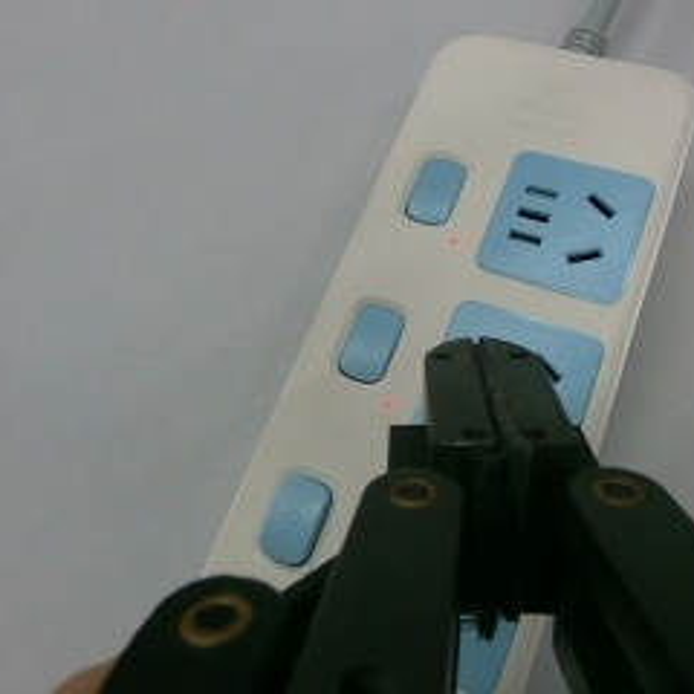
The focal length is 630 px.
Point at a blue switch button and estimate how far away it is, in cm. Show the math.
Location: (296, 519)
Edge pixels: (278, 558), (313, 479)
Size in pixels = √((313 - 278)² + (558 - 479)²) = 86 px
Physical size ≈ 1.8 cm
Depth = focal length × physical size / size in pixels = 630 × 1.8 / 86 = 13.2 cm
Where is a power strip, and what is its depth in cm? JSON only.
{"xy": [504, 250], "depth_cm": 14.8}
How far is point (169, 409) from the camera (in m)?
0.180
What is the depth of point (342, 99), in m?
0.208
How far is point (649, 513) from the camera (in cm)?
6.8
